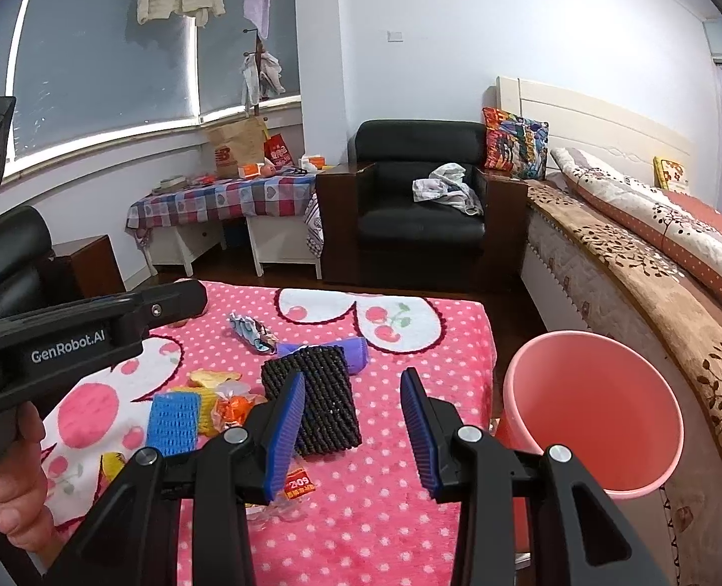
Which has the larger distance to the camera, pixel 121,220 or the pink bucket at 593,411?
Of pixel 121,220 and the pink bucket at 593,411, the one farther from the camera is pixel 121,220.
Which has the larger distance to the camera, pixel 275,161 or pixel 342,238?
Of pixel 275,161 and pixel 342,238, the one farther from the camera is pixel 275,161.
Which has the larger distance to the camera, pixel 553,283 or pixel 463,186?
Of pixel 553,283 and pixel 463,186, the one farther from the camera is pixel 463,186.
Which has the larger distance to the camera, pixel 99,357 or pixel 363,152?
Of pixel 99,357 and pixel 363,152, the one farther from the camera is pixel 363,152.
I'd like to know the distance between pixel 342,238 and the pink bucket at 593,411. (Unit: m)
The distance from pixel 342,238 to the pink bucket at 593,411 is 1.19 metres.
